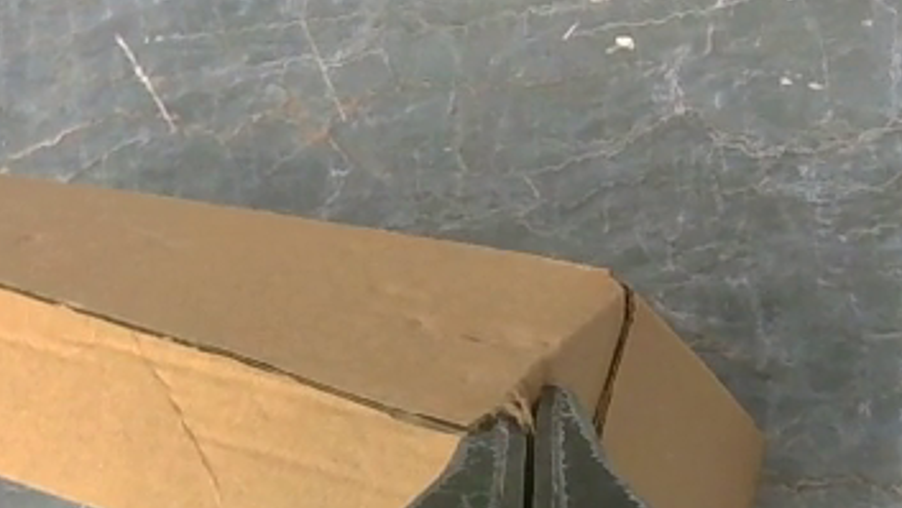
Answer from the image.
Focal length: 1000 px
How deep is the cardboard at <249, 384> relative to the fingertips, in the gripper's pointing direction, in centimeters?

1.7

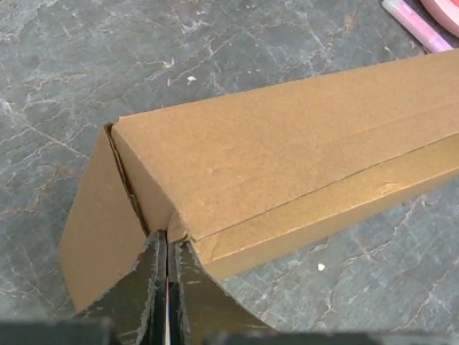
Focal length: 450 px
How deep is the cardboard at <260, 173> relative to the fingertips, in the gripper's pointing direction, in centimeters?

2.4

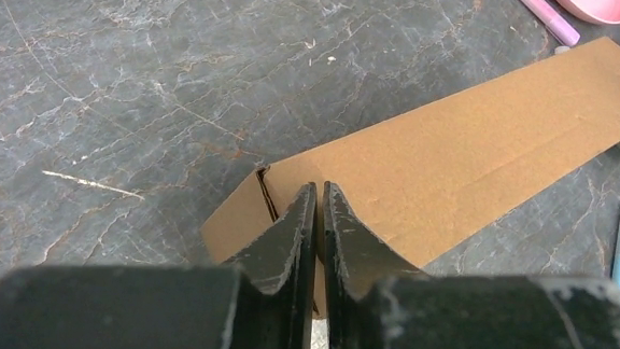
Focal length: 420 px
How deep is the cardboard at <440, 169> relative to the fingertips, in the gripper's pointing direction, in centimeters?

2.3

